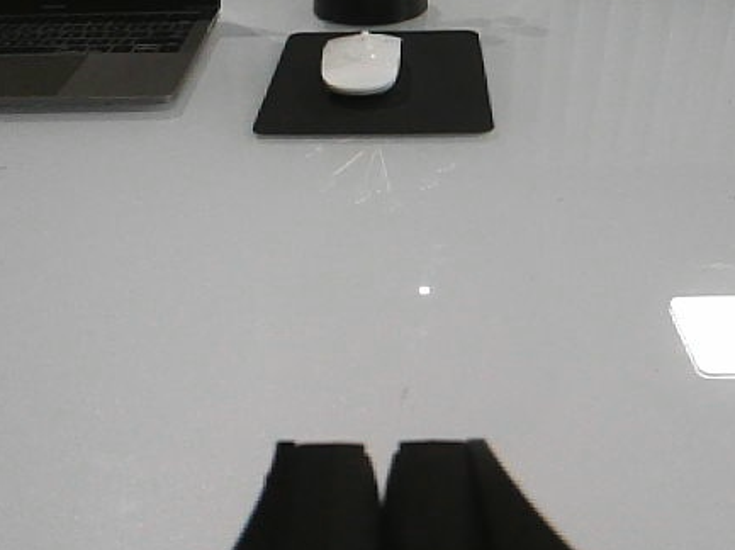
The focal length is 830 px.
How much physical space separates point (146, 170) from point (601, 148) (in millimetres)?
290

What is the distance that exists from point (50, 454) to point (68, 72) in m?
0.41

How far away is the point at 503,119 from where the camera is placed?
580 mm

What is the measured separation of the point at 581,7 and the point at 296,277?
1.631 ft

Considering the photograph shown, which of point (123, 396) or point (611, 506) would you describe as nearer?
point (611, 506)

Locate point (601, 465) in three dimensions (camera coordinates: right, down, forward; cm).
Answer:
(8.8, 7.2, 31.5)

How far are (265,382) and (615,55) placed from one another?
45.7 cm

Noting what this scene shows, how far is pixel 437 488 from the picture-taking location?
105 mm

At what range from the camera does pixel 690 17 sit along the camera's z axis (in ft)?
2.45

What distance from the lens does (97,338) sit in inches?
15.27

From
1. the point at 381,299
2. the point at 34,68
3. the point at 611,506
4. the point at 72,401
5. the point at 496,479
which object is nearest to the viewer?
the point at 496,479

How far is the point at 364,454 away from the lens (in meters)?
0.11

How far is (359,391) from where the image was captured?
0.35m

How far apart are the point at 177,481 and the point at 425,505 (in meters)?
0.23

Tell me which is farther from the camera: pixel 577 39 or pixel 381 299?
pixel 577 39

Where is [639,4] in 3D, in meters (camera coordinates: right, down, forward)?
(0.253, -0.252, 0.784)

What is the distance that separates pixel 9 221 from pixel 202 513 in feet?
0.84

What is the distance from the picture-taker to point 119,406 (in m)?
0.35

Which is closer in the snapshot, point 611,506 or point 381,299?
point 611,506

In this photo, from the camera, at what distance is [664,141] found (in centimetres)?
54.2

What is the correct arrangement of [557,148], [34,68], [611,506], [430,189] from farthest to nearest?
[34,68]
[557,148]
[430,189]
[611,506]

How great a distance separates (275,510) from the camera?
9.9 cm

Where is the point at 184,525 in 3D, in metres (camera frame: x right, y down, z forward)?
(-0.065, 0.089, 0.297)
